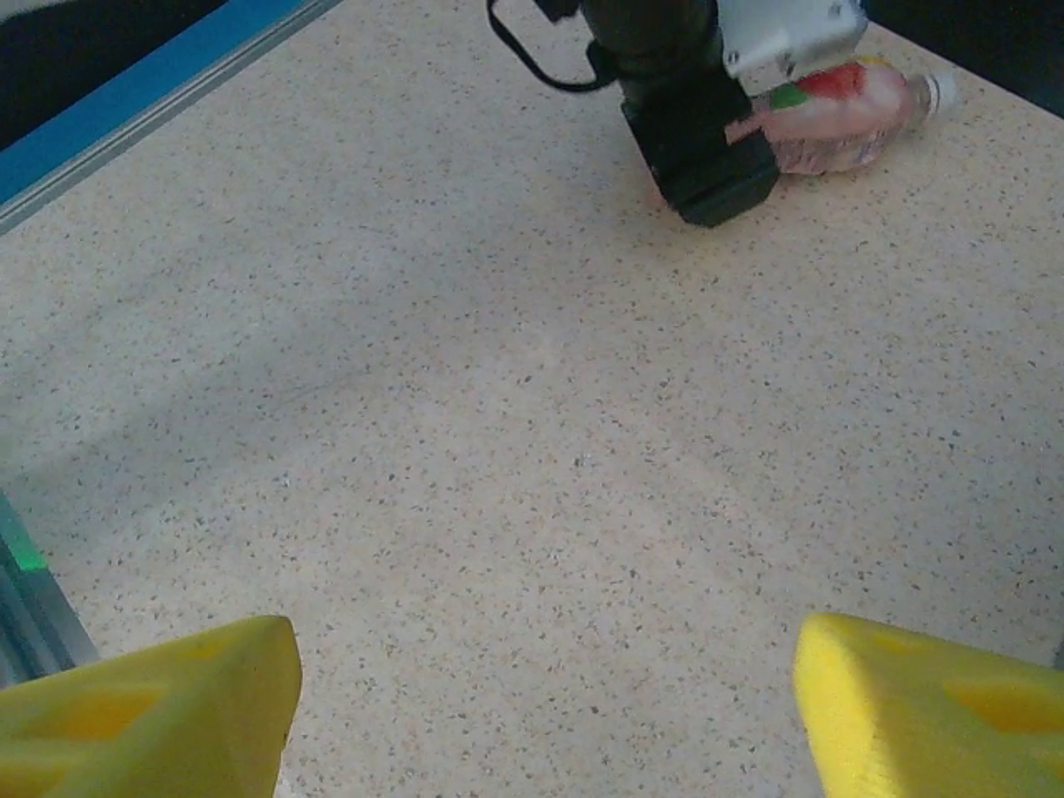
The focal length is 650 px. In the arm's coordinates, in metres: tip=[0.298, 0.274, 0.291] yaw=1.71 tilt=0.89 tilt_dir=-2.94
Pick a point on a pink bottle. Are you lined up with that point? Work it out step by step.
Pink bottle: pixel (828, 120)
Going straight down, the gripper lands at: (581, 687)
Offset right in the picture: about 0.164 m
Offset up in the picture: about 0.318 m
Picture right, in the arm's axes = (cos(yaw), sin(yaw)) = (cos(1.71), sin(1.71)) = (-0.139, 0.990)
Picture up, in the arm's axes = (-sin(yaw), cos(yaw)) = (-0.990, -0.139)
Move = offset right * picture right + offset up * picture up = 0.164 * (-0.139, 0.990) + 0.318 * (-0.990, -0.139) = (-0.338, 0.118) m
Goal = tip + move = (0.298, 0.274) + (-0.338, 0.118) = (-0.040, 0.392) m
Distance to move = sqrt((-0.338)^2 + 0.118^2) = 0.358 m
Lined up (within 0.02 m)? 0.358 >= 0.02, so no
